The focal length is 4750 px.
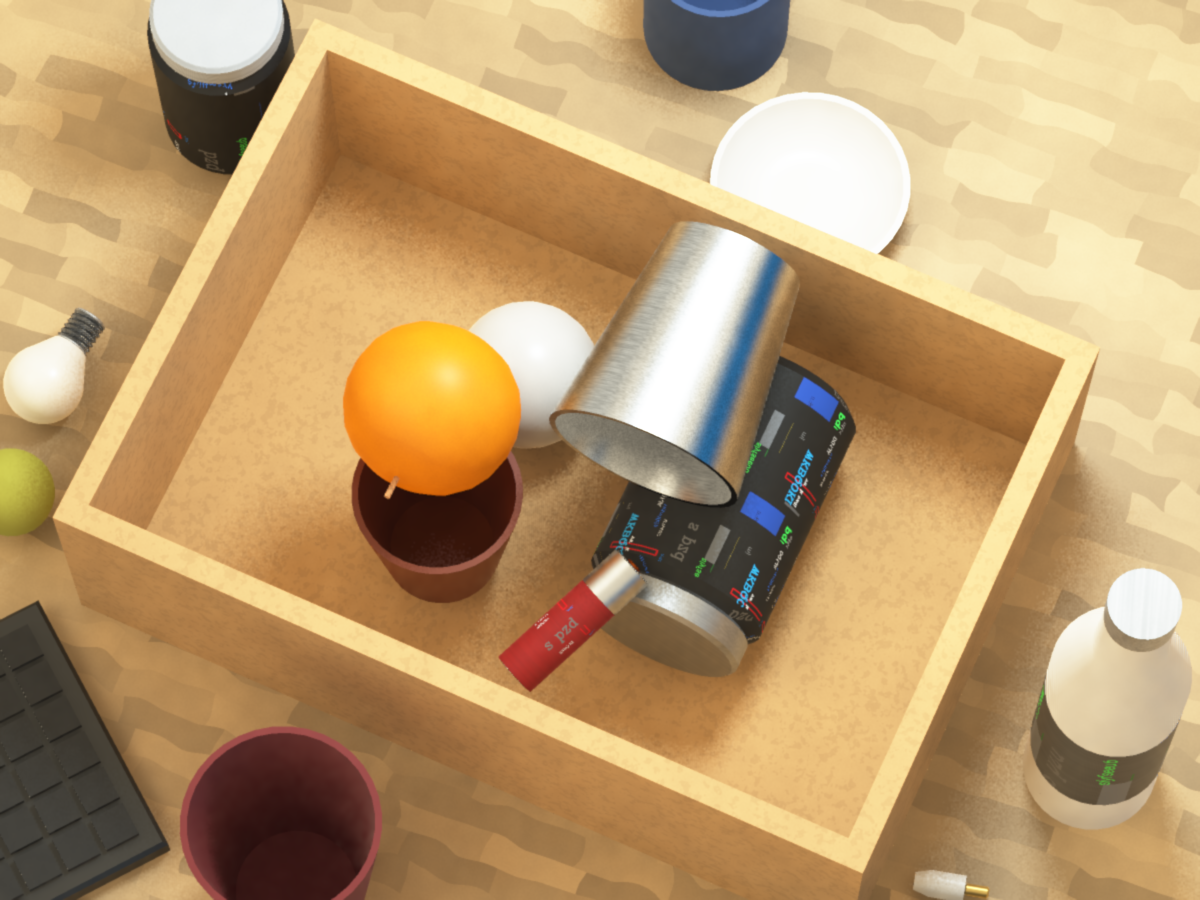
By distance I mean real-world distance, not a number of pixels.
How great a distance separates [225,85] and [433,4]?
0.522 feet

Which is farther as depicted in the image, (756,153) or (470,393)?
(756,153)

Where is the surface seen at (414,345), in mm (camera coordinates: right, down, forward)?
(-80, -45, 2039)

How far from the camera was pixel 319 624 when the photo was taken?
79.85 inches

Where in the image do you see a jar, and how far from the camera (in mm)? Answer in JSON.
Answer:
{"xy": [217, 72], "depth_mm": 2124}

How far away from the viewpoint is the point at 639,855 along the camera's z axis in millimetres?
2117

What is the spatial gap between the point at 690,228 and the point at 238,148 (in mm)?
255

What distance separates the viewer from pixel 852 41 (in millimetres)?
2254

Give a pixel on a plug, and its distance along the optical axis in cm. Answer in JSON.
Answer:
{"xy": [947, 886], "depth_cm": 210.0}

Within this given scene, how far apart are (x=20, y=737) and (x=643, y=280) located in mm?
349

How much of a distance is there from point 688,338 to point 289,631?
213 mm

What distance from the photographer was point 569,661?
7.037 ft

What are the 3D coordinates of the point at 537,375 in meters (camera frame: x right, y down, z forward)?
(-0.028, -0.033, 2.124)

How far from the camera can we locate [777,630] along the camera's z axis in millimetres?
2150

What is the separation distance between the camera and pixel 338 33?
6.966 ft

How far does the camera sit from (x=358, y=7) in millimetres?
2260

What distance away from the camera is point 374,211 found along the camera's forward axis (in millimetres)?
2221
